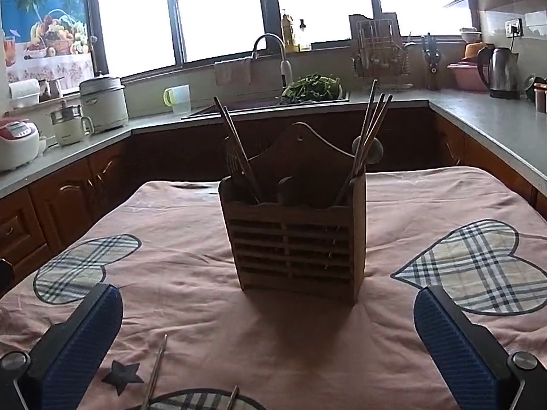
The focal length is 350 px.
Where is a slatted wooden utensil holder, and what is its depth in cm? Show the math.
Location: (301, 242)
Opposite edges: (292, 125), (292, 291)
Apparent size = 291 - 125 = 166 px
True size ≈ 18.8 cm
Distance = focal length · true size / apparent size = 350 · 18.8 / 166 = 39.6 cm
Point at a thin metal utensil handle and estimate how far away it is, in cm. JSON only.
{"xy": [151, 381], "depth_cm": 27.9}
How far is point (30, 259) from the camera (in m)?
1.05
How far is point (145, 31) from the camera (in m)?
2.28
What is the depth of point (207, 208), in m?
0.67
